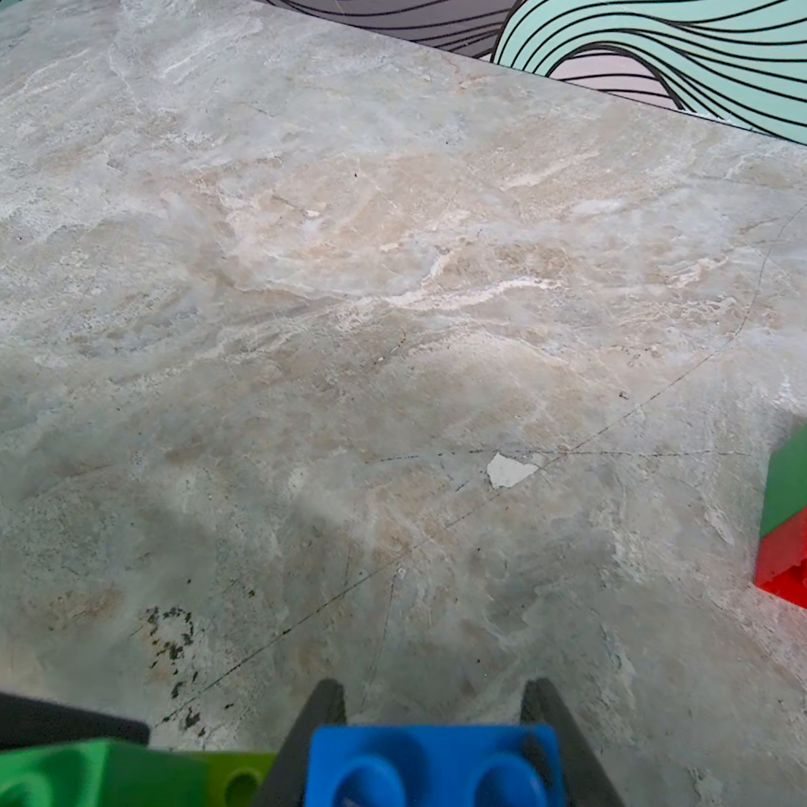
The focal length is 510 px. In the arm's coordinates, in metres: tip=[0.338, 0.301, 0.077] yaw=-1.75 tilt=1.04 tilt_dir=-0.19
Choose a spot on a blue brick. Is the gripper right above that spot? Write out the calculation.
Blue brick: pixel (435, 804)
Spot straight below the gripper: (417, 735)
Error right in the image ~ 0.000 m
Error up in the image ~ -0.012 m
Image right, in the arm's axes = (cos(yaw), sin(yaw)) = (cos(-1.75), sin(-1.75)) = (-0.178, -0.984)
Image up, in the arm's axes = (-sin(yaw), cos(yaw)) = (0.984, -0.178)
Move = error right * image right + error up * image up = 0.000 * (-0.178, -0.984) + (-0.012) * (0.984, -0.178) = (-0.012, 0.002) m
Target = tip + move = (0.338, 0.301) + (-0.012, 0.002) = (0.326, 0.303) m
Length of the move = sqrt((-0.012)**2 + 0.002**2) = 0.012 m
Lined up (within 0.02 m)? 0.012 < 0.02, so yes
